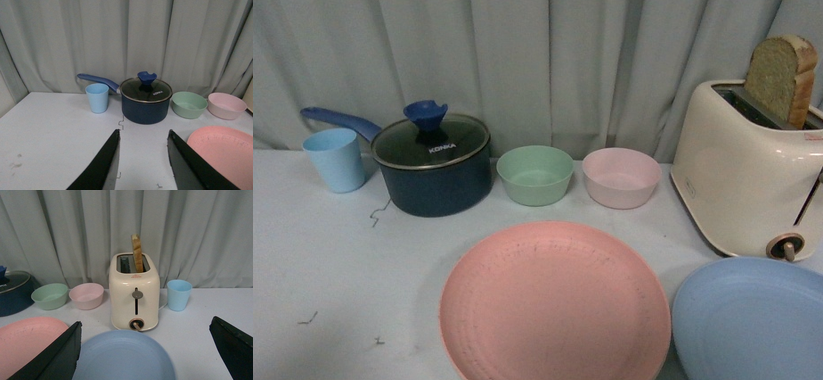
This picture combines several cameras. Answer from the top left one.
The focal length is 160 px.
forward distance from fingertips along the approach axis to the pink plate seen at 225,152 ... 0.199 metres
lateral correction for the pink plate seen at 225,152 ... Right: 0.245 metres
